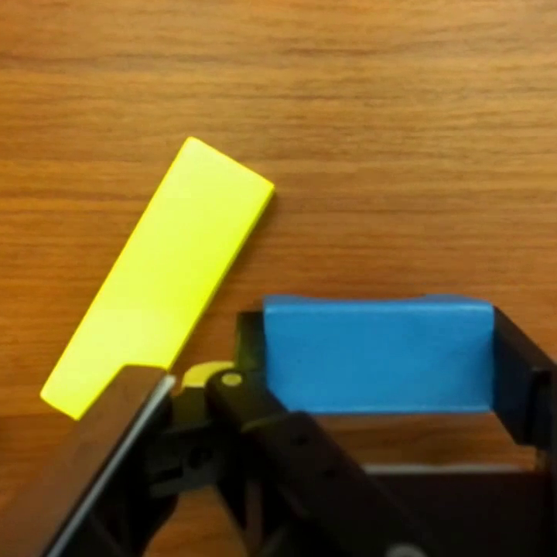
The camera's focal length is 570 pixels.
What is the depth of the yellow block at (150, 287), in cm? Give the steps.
Real size ≈ 3.0 cm
Edge pixels: (113, 266), (200, 316)
Size in the image = √((200 - 113)² + (316 - 266)²) = 100 px
Depth = focal length · real size / size in the image = 570 · 3.0 / 100 = 17.1 cm
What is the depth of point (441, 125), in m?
0.18
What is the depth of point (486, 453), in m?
0.18
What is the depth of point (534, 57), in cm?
17.8
